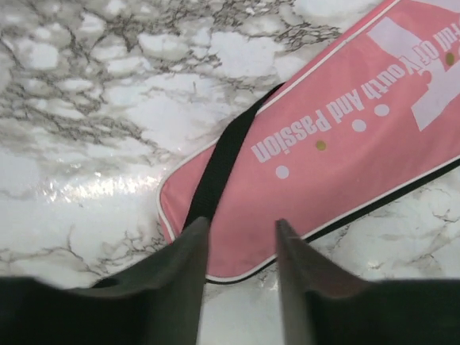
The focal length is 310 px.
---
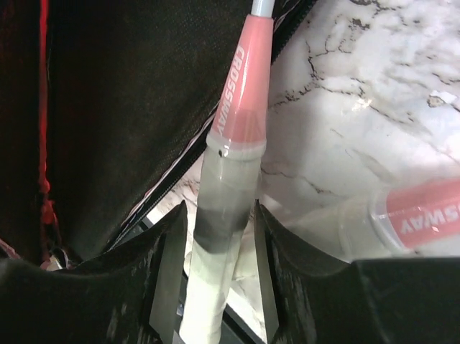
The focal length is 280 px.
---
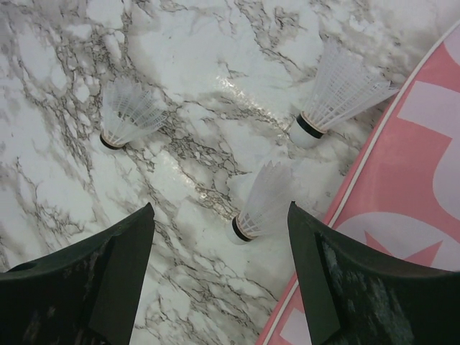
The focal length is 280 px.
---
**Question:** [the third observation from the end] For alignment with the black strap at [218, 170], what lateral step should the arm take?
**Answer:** left 2 cm

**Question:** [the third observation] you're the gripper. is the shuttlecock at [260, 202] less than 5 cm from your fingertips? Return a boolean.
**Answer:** false

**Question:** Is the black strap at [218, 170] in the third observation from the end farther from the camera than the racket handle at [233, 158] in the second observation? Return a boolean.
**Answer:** true

